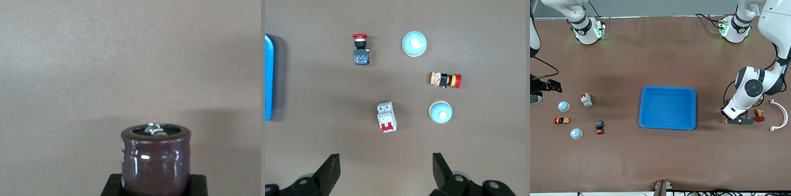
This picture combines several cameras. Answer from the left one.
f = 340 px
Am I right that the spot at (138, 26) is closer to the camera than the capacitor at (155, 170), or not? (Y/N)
N.
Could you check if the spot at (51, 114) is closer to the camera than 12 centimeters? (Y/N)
N.
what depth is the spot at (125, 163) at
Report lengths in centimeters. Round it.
14 centimeters.
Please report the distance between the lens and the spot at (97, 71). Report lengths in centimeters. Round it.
22 centimeters.
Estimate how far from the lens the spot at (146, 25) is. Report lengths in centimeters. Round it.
21 centimeters.
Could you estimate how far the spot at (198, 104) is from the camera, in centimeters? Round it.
21 centimeters.
